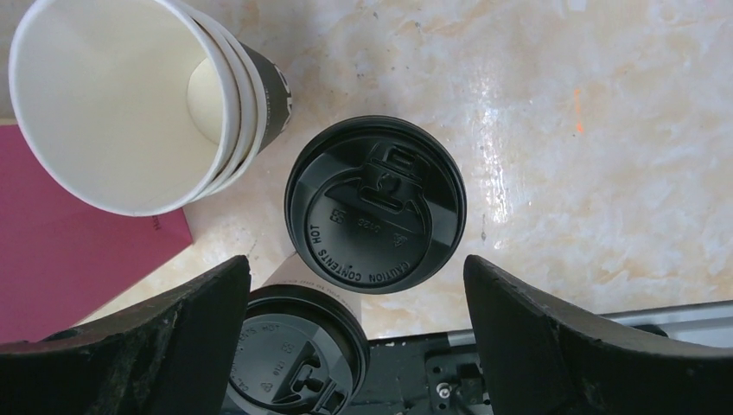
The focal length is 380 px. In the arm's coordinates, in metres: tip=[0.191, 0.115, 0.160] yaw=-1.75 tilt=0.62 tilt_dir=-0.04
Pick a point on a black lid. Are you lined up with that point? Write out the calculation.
Black lid: at (375, 194)
Where the gripper would land if lowered straight down: (364, 235)
Offset right in the image ≈ 0.004 m
Offset up in the image ≈ 0.021 m
Image right, in the arm's axes = (cos(yaw), sin(yaw)) = (cos(-1.75), sin(-1.75)) = (-0.178, -0.984)
Image up, in the arm's axes = (-sin(yaw), cos(yaw)) = (0.984, -0.178)
Move = offset right · image right + offset up · image up = 0.004 · (-0.178, -0.984) + 0.021 · (0.984, -0.178) = (0.020, -0.008) m
New position = tip + move = (0.191, 0.115) + (0.020, -0.008) = (0.211, 0.107) m
Length of the move = √(0.020² + (-0.008)²) = 0.022 m
Lined up (within 0.02 m)? 0.022 ≥ 0.02, so no
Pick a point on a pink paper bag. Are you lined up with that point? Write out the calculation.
Pink paper bag: at (79, 251)
Where the gripper would land if lowered straight down: (364, 235)
Offset right in the image ≈ -0.165 m
Offset up in the image ≈ -0.020 m
Image right, in the arm's axes = (cos(yaw), sin(yaw)) = (cos(-1.75), sin(-1.75)) = (-0.178, -0.984)
Image up, in the arm's axes = (-sin(yaw), cos(yaw)) = (0.984, -0.178)
Move = offset right · image right + offset up · image up = -0.165 · (-0.178, -0.984) + (-0.020) · (0.984, -0.178) = (0.010, 0.166) m
New position = tip + move = (0.191, 0.115) + (0.010, 0.166) = (0.201, 0.281) m
Length of the move = √(0.010² + 0.166²) = 0.166 m
Lined up (within 0.02 m)? 0.166 ≥ 0.02, so no
